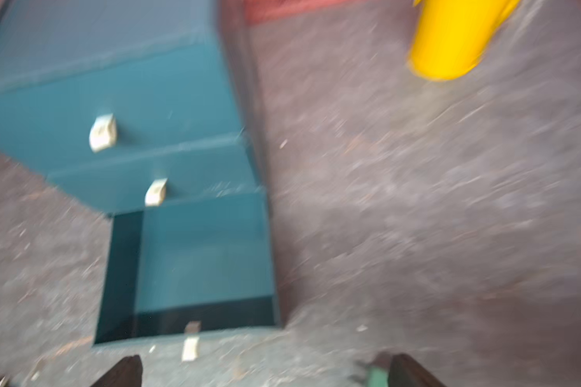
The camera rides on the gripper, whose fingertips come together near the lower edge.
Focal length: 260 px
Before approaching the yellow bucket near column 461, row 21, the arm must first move 23.6 centimetres right and 15.0 centimetres up.
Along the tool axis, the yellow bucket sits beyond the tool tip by 31.7 centimetres.
